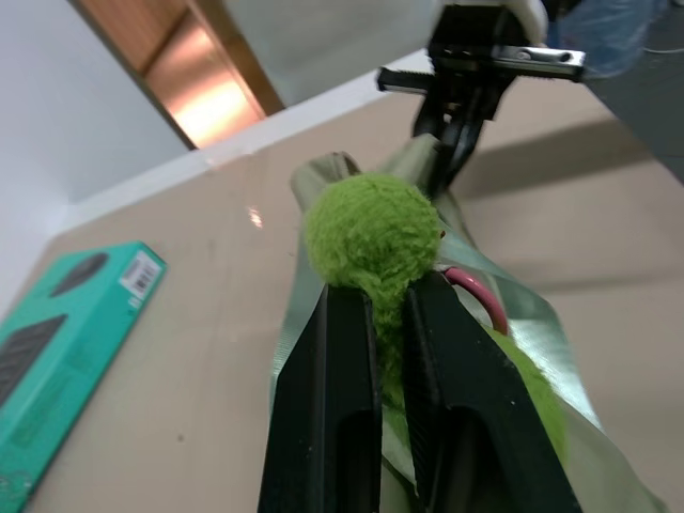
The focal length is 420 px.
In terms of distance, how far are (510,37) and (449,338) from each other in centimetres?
21.0

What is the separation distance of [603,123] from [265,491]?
15.77 inches

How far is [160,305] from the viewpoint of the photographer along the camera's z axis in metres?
0.440

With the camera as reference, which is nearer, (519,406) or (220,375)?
(519,406)

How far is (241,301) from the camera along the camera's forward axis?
39.4 cm

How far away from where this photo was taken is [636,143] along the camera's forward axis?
32.4cm

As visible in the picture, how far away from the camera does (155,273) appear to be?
457 millimetres

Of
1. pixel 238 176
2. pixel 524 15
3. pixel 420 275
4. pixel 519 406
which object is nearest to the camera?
pixel 519 406

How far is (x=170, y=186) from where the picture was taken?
62.8 cm

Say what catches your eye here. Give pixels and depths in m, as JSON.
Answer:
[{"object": "green plush keychain", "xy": [374, 231], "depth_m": 0.082}]

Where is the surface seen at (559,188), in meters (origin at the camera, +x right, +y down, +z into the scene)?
(0.167, -0.052, 0.324)

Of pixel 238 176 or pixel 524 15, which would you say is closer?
pixel 524 15

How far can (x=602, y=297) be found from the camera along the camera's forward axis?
254 mm

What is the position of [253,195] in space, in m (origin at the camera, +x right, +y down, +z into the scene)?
(-0.109, -0.073, 0.509)

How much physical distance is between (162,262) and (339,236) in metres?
0.437

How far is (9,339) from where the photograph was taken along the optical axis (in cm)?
41.8

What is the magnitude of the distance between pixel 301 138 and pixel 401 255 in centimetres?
50.6

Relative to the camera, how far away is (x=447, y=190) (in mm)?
233
